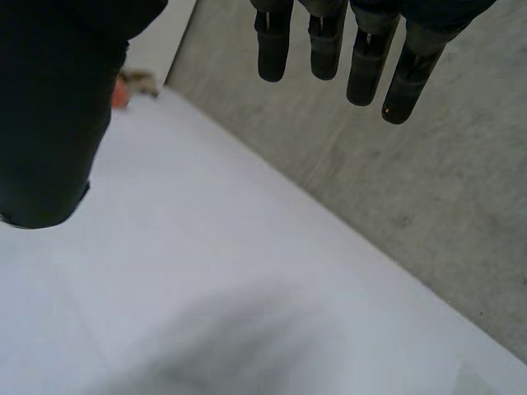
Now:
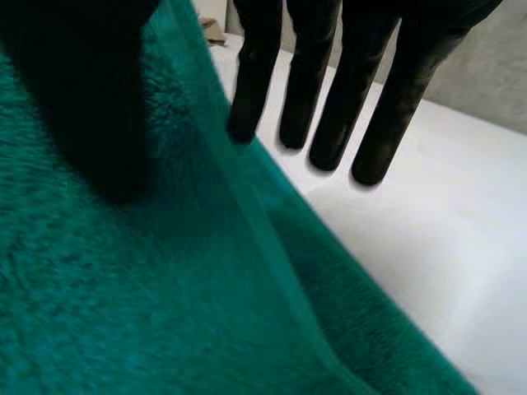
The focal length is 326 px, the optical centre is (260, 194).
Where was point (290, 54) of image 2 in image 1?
[212, 123]
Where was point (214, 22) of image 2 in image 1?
[152, 77]
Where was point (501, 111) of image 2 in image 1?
[353, 216]
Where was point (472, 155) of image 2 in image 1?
[314, 243]
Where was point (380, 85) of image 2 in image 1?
[275, 171]
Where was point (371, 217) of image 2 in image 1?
[204, 271]
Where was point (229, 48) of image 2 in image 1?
[159, 103]
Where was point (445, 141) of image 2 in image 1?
[300, 228]
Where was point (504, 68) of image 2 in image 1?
[359, 185]
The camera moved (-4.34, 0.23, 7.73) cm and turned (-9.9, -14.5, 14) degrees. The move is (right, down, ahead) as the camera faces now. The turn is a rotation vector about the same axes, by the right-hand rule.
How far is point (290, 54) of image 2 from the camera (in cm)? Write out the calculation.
In image 1: (212, 123)
Lens distortion: small
Corrected for the turn = (212, 123) rotated by (9.9, 14.5, -14) degrees = (270, 67)
Shift in x = 270 - 290 = -20 px
Pixels from centre = 270 - 260 = 10 px
Depth = (focal length × move right - pixels from centre × move ahead) / shift = (326 × (-4.34) - 10 × 7.73) / (-20) = (-1414.84 - 77.3) / (-20) = -1492.14 / (-20) = 74.6 cm
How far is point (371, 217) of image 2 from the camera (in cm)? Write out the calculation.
In image 1: (204, 271)
Lens distortion: small
Corrected for the turn = (204, 271) rotated by (9.9, 14.5, -14) degrees = (300, 214)
Shift in x = 300 - 371 = -71 px
Pixels from centre = 300 - 260 = 40 px
Depth = (focal length × move right - pixels from centre × move ahead) / shift = (326 × (-4.34) - 40 × 7.73) / (-71) = (-1414.84 - 309.2) / (-71) = -1724.04 / (-71) = 24.3 cm
